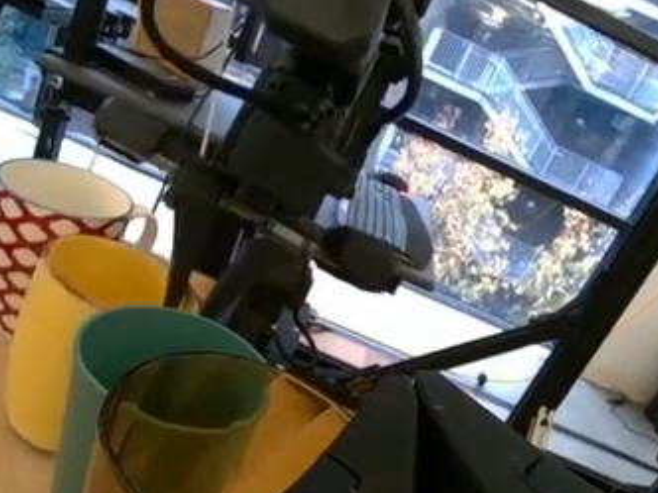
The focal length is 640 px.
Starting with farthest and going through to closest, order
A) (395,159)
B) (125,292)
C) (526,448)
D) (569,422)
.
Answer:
(395,159) → (569,422) → (125,292) → (526,448)

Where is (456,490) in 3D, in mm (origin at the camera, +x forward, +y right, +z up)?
(77, 16, -30)

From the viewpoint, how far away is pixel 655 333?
123.49 inches

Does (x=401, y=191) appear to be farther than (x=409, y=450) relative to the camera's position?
Yes

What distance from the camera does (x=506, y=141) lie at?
10.853ft

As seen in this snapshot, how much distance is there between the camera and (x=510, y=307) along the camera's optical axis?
3.52 m

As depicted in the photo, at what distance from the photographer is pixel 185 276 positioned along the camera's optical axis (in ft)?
1.20

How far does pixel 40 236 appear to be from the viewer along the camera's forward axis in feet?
1.31

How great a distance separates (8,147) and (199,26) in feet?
7.67

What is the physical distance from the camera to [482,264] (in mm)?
3466

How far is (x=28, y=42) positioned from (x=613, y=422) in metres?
3.58

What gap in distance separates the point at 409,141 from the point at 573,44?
36.16 inches

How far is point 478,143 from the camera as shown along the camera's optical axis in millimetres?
3329

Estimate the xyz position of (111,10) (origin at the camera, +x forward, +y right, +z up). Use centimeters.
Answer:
(120.1, -38.9, 42.2)

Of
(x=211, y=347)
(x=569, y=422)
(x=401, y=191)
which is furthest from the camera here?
(x=569, y=422)

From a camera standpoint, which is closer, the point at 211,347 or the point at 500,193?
the point at 211,347

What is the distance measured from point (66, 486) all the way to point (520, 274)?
337.3 cm

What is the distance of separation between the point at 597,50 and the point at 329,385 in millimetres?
2913

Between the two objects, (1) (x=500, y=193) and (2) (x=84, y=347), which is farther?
(1) (x=500, y=193)

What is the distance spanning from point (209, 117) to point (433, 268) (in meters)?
0.48

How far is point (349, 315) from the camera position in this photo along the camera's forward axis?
103.1 centimetres

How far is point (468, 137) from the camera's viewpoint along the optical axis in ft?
10.93

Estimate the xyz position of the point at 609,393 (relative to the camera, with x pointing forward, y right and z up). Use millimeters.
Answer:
(3329, 1506, -787)
